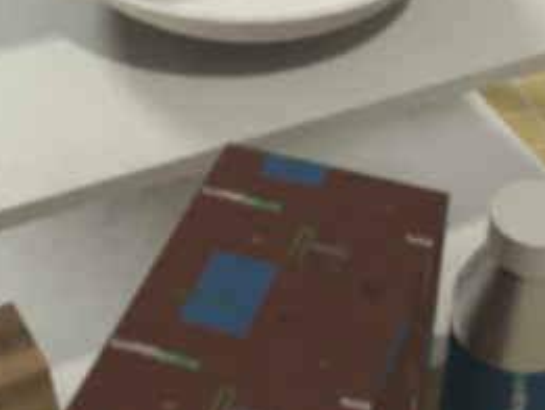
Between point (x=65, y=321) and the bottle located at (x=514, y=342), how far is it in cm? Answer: ~19.1 centimetres.
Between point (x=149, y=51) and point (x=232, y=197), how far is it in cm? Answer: ~8.1 centimetres.
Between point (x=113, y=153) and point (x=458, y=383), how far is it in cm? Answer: ~13.9 centimetres.
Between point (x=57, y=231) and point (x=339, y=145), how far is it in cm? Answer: ~13.1 centimetres.
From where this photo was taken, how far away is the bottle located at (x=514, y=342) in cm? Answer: ~36.7 centimetres.
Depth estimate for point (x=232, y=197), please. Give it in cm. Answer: ~31.3 centimetres.
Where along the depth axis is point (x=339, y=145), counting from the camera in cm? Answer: ~55.6 centimetres.
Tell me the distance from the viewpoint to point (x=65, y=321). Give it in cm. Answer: ~48.0 centimetres.
